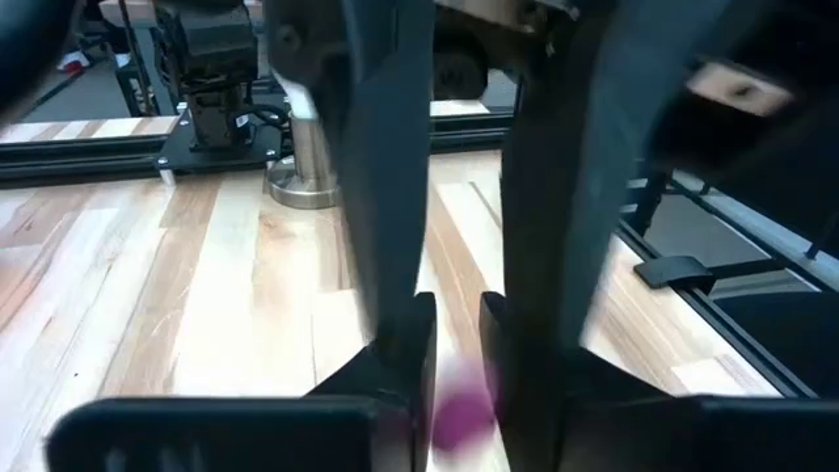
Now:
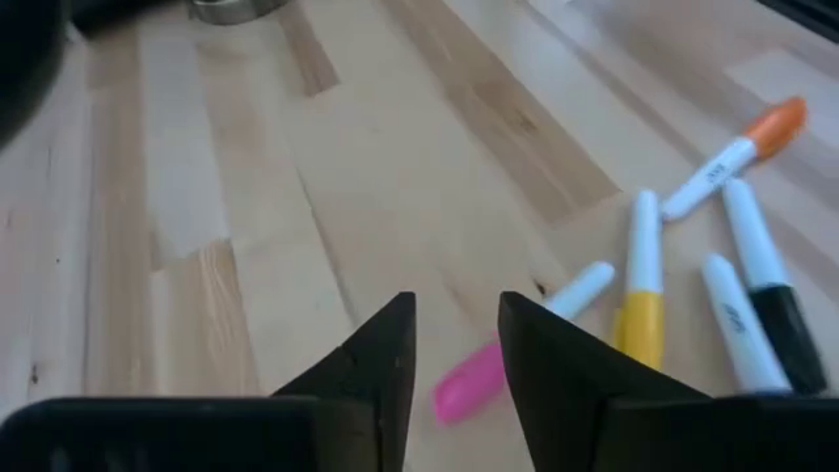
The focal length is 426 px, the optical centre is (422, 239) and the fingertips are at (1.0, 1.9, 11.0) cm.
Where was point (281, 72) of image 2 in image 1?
[321, 260]
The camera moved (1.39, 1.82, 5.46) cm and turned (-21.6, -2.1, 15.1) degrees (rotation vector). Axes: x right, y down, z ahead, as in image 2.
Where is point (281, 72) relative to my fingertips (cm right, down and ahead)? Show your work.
Same point in image 1: (321, 260)
Lens distortion: small
Without the rotation = (321, 260) rotated by (21.6, 2.1, -15.1) degrees = (321, 122)
Disparity in y = 122 − 72 = 50 px
Pixels from centre = 122 − 239 = -117 px
Depth = (focal length × move down − pixels from centre × move ahead) / disparity = (426 × 1.82 − (-117) × 5.46) / 50 = (775.32 − (-638.82)) / 50 = 1414.14 / 50 = 28.3 cm
Right of the camera ≈ -9.4 cm
Down from the camera ≈ -11.2 cm
From the fingertips = (right, down, depth) − fingertips = (-9.4, -11.2, 28.3) − (1.0, 1.9, 11.0) = (-10.4, -13.1, 17.3) cm
Between the fingers? no
